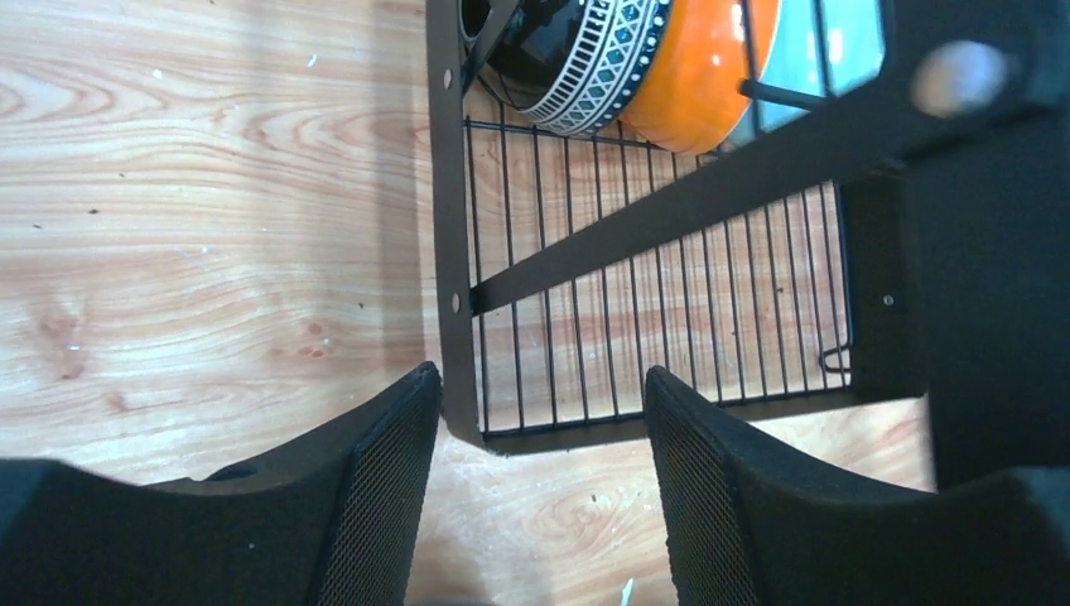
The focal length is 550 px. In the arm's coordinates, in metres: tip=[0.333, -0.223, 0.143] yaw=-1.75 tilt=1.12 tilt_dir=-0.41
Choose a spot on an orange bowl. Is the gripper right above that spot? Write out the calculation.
Orange bowl: pixel (685, 110)
Where the gripper would land: (542, 376)
Offset right in the picture ~ 0.092 m
Offset up in the picture ~ 0.131 m
Picture right, in the arm's axes = (cos(yaw), sin(yaw)) = (cos(-1.75), sin(-1.75)) = (-0.178, -0.984)
Picture up, in the arm's axes = (-sin(yaw), cos(yaw)) = (0.984, -0.178)
Move = offset right * picture right + offset up * picture up = 0.092 * (-0.178, -0.984) + 0.131 * (0.984, -0.178) = (0.113, -0.114) m
New position = tip + move = (0.333, -0.223) + (0.113, -0.114) = (0.446, -0.337) m
Distance to move = sqrt(0.113**2 + (-0.114)**2) = 0.161 m
Lined up (within 0.02 m)? 0.161 >= 0.02, so no
